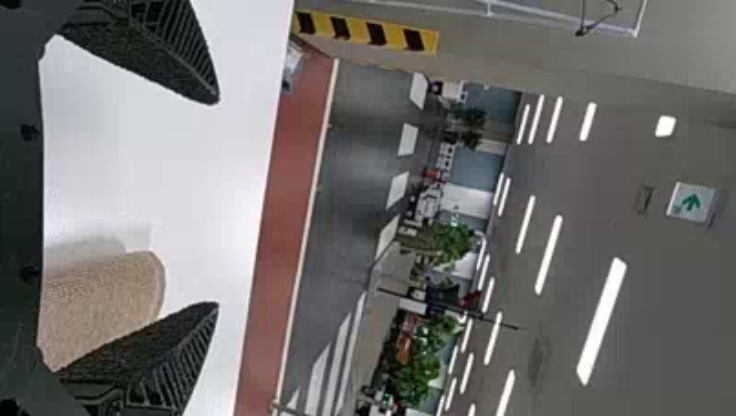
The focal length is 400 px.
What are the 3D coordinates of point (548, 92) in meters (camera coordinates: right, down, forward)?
(1.105, -0.709, 2.377)

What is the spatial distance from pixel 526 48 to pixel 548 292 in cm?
482.3

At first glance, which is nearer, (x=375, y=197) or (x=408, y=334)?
(x=375, y=197)

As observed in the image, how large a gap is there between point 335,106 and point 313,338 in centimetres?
244.1

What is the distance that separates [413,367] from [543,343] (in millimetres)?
5905

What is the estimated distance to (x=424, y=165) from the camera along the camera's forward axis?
36.128 ft

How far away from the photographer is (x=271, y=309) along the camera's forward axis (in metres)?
3.020

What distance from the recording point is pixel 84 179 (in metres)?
0.274

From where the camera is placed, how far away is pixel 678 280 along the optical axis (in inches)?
107.79

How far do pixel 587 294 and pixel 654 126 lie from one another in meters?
1.878

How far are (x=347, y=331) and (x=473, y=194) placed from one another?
10.534 metres

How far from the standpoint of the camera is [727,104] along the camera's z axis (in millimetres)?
1760

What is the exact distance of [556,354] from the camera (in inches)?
189.20

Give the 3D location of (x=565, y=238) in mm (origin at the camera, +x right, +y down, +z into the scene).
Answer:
(2809, 429, 5569)

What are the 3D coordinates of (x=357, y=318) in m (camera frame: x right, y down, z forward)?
(-0.173, 1.776, 6.389)

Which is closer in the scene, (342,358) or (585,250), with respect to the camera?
(585,250)

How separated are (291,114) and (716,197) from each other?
2778 mm

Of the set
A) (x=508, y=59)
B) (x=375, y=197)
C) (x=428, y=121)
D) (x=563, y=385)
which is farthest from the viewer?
(x=428, y=121)

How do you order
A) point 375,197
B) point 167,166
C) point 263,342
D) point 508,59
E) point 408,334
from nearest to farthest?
point 167,166
point 508,59
point 263,342
point 375,197
point 408,334

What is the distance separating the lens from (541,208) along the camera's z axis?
7.385m

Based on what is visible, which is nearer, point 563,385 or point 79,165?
point 79,165

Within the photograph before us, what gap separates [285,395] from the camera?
3775 millimetres

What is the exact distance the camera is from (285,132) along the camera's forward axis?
8.326 ft
